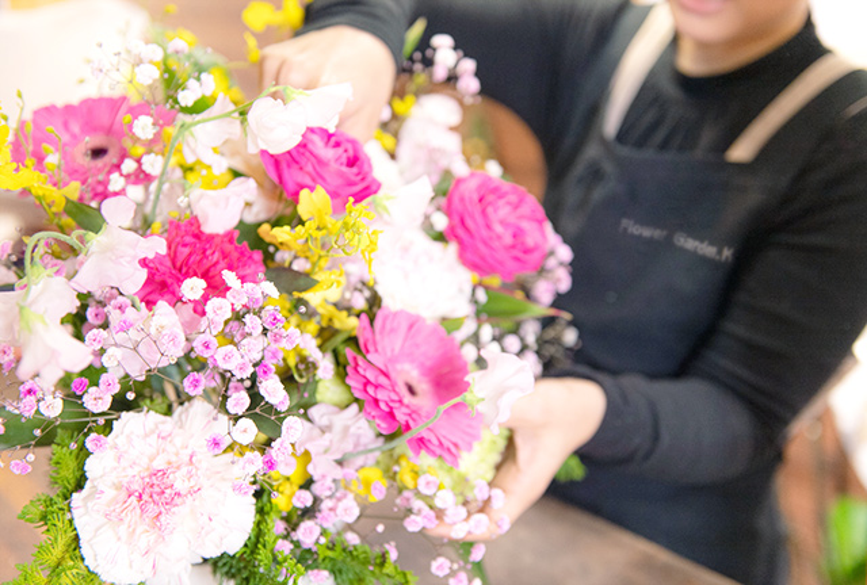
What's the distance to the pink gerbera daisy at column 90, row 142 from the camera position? 49.8 centimetres
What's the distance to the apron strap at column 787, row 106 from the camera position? 74.7 centimetres
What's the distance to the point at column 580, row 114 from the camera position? 96.3 centimetres
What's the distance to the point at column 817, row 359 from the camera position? 70.9 centimetres
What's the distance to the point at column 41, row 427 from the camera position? 44.2 centimetres
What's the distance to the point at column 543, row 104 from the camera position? 103.9 centimetres
